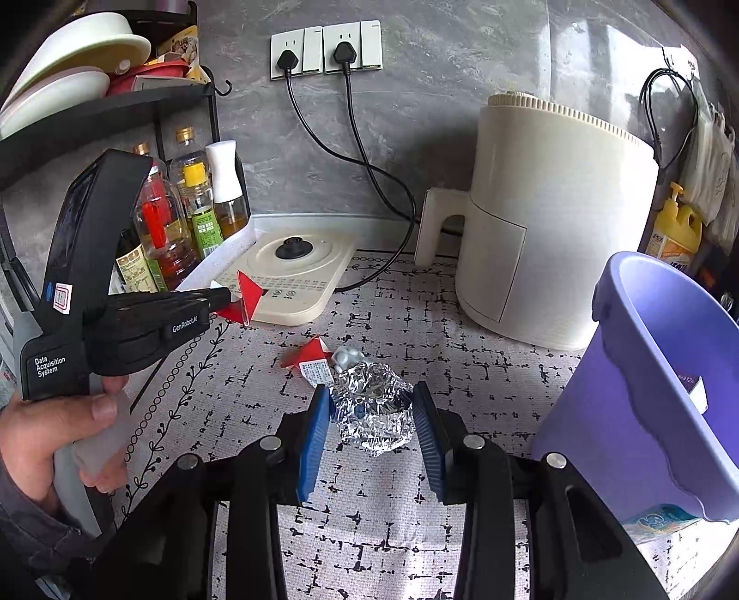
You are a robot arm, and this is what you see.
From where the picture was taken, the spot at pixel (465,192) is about 31.3 cm away.
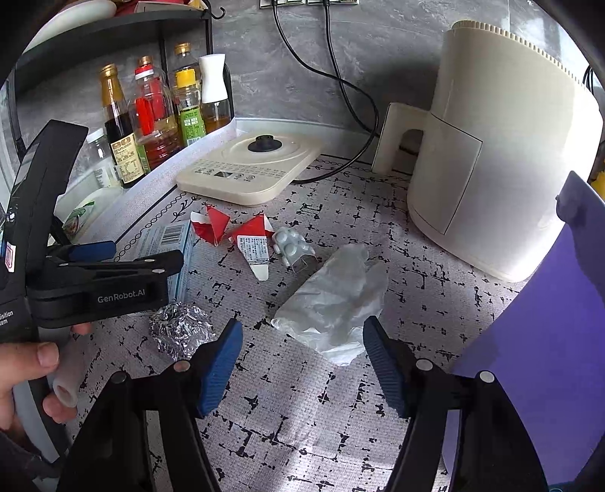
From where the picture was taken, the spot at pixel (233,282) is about 20.6 cm away.
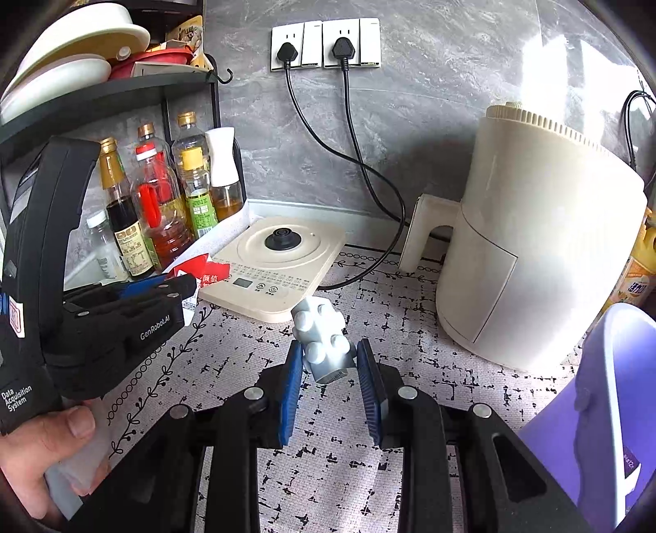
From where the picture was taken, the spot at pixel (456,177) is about 33.5 cm away.
